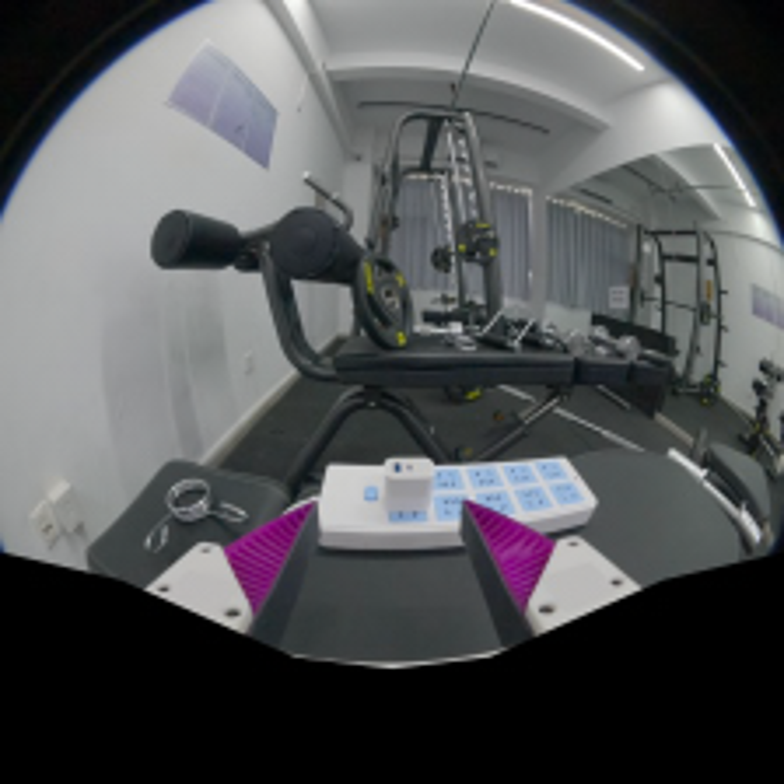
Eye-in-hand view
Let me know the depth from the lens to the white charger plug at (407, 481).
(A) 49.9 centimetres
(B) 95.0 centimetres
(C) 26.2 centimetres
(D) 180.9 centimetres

(C) 26.2 centimetres

